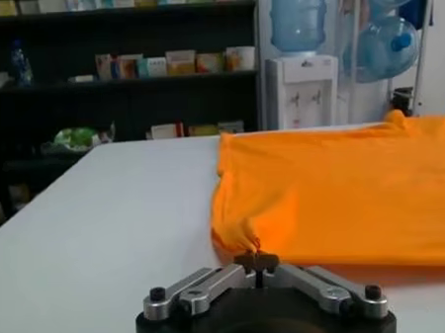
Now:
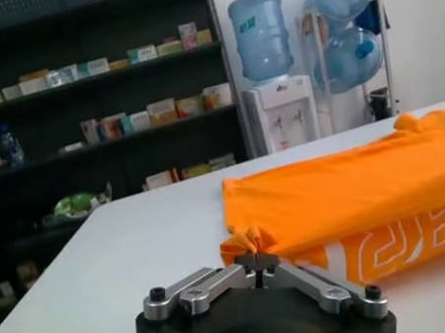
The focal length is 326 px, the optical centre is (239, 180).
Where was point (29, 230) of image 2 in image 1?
[25, 153]
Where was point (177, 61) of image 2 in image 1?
[206, 12]
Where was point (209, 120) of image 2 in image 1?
[226, 81]
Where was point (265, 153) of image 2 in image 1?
[275, 128]
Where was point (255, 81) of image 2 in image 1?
[282, 51]
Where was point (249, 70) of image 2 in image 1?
[278, 38]
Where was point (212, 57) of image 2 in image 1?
[242, 16]
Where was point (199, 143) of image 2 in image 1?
[211, 103]
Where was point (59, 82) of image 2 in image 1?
[80, 7]
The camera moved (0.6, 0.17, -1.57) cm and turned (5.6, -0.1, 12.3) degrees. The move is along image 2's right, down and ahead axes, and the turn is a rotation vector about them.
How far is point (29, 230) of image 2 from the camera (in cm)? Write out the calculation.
In image 1: (25, 153)
Lens distortion: small
With the camera's turn undone = (25, 153) rotated by (-5.6, 0.1, -12.3) degrees = (28, 231)
Shift in x = 28 - 29 = -1 px, too small to triangulate
Depth by eye: about 178.1 cm
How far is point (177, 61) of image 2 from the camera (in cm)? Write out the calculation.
In image 1: (206, 12)
Lens distortion: small
With the camera's turn undone = (206, 12) rotated by (-5.6, 0.1, -12.3) degrees = (178, 60)
Shift in x = 178 - 177 = 1 px, too small to triangulate
Depth by eye: about 175.6 cm
